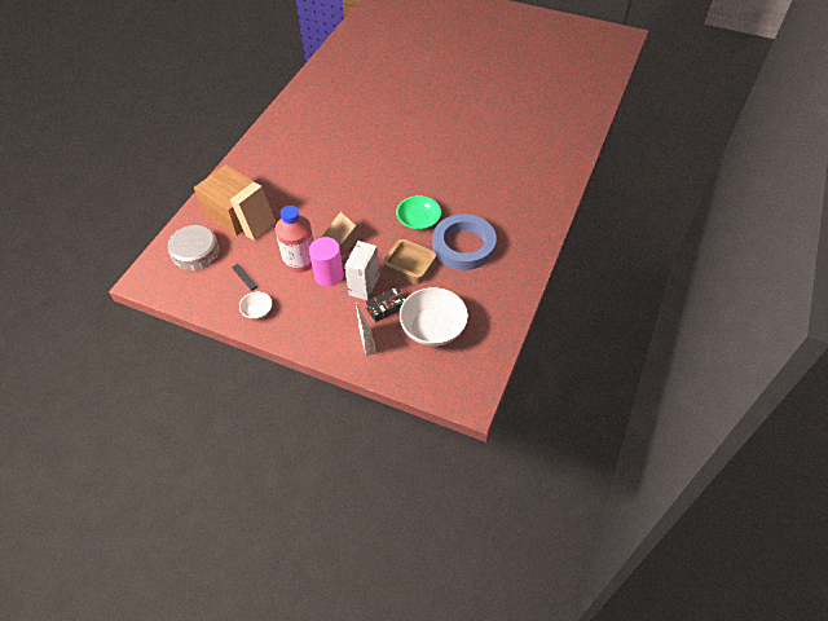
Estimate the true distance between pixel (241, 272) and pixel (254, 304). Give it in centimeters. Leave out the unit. 7.6
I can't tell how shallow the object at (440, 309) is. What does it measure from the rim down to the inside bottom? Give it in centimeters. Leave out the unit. 3.3
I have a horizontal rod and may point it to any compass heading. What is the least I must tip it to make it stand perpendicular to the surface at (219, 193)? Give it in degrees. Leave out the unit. 89
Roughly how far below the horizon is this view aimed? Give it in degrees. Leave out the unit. 54
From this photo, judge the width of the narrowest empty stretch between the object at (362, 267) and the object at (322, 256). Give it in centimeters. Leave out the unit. 2.6
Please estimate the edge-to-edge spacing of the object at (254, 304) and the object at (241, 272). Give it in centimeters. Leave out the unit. 2.1
